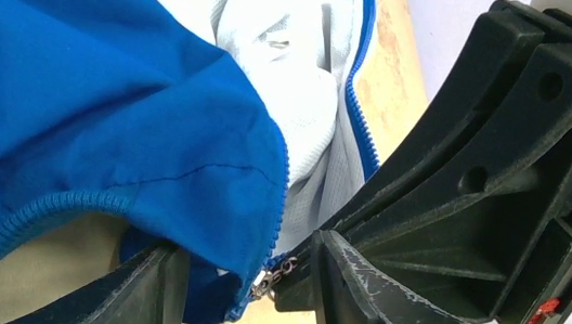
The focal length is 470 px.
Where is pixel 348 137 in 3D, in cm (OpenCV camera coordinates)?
(3.5, -1.4, 26.7)

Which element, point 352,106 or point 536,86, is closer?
point 536,86

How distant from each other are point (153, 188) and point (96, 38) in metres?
0.06

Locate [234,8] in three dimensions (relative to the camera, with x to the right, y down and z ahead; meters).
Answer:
(-0.027, -0.081, 0.245)

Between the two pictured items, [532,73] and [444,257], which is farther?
[444,257]

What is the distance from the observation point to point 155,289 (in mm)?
106

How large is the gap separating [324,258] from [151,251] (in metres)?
0.05

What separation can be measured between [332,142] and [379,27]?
395mm

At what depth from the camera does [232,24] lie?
24.1cm

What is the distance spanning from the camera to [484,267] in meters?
0.16

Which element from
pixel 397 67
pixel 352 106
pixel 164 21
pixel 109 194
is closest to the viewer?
pixel 109 194

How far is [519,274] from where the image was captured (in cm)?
15.7

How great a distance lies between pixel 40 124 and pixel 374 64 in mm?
477

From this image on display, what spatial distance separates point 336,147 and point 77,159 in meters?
0.16

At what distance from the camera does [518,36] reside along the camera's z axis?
0.14m

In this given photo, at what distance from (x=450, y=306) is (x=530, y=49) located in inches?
3.62

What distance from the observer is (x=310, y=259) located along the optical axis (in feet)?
0.53

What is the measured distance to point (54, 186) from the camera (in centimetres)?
13.6

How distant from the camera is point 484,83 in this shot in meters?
0.14

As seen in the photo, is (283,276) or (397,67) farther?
(397,67)

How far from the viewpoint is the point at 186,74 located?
0.579 feet

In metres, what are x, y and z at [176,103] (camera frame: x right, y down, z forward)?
(-0.037, -0.020, 0.155)

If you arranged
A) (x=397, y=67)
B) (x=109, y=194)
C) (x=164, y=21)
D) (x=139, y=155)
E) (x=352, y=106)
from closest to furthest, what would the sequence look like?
(x=109, y=194) < (x=139, y=155) < (x=164, y=21) < (x=352, y=106) < (x=397, y=67)
